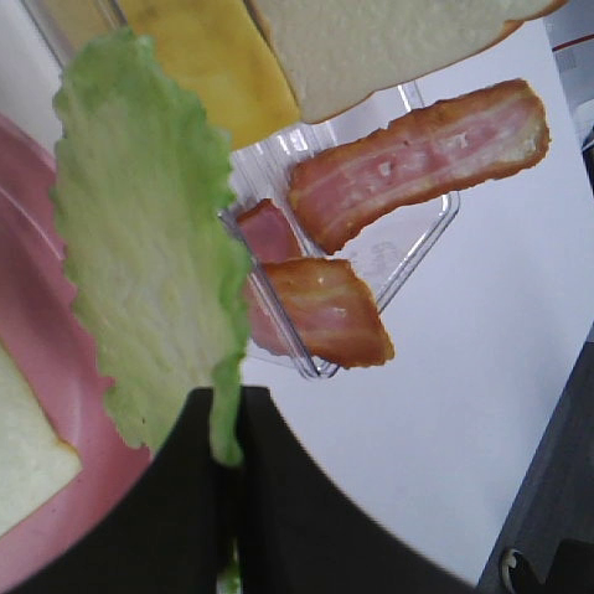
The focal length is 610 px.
Estimate the camera's range to the thin reddish-brown bacon strip seen at (470, 139).
Roughly 28.4 centimetres.
Would a ruler show the thin reddish-brown bacon strip seen at (470, 139) as wider than 6 centimetres? (Y/N)
N.
